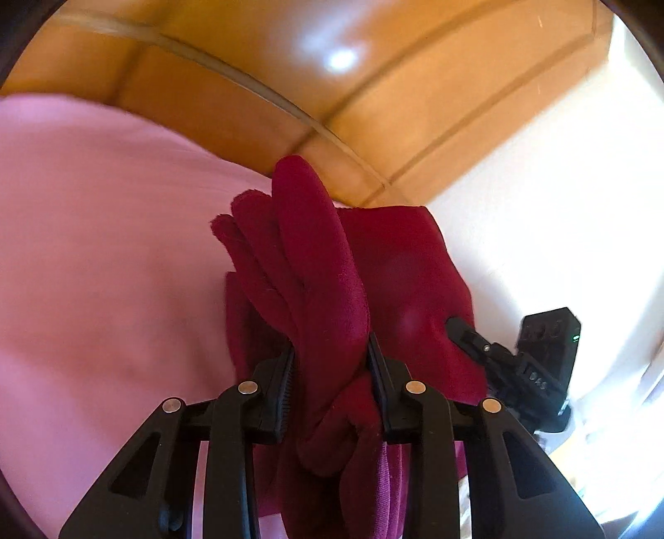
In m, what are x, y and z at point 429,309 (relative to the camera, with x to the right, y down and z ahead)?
(0.073, 0.026, 0.181)

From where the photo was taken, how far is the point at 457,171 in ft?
3.09

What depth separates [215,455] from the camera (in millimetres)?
47

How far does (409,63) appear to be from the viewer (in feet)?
1.30

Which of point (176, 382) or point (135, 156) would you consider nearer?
point (176, 382)

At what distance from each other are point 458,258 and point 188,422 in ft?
3.72

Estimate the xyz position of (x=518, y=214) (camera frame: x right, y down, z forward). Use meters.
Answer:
(0.757, -0.246, 0.822)

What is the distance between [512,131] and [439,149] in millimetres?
452

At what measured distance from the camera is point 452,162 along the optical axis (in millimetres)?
857

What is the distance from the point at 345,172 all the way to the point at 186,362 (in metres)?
0.63

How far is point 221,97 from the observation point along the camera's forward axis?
32.4cm

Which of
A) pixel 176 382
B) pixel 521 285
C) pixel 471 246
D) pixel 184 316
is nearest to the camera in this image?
pixel 176 382

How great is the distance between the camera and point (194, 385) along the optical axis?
15.7 centimetres

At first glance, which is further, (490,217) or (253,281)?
(490,217)

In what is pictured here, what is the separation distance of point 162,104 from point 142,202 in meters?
0.21

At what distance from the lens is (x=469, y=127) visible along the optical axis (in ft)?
2.23

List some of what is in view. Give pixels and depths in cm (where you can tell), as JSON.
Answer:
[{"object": "glossy wooden wardrobe", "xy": [332, 83], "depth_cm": 39.7}, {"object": "pink bedspread", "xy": [104, 232]}, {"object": "bright white wall", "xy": [560, 207]}, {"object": "dark red fleece garment", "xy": [328, 265]}]

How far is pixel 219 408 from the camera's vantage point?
2.54 inches
